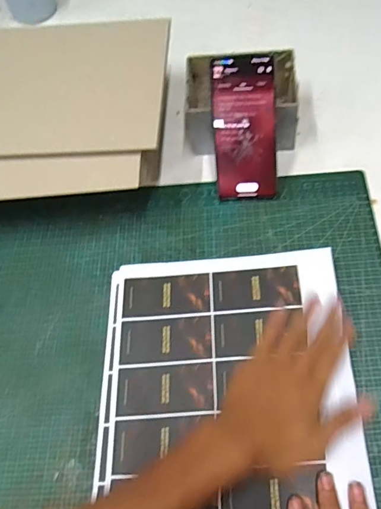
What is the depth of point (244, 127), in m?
0.472
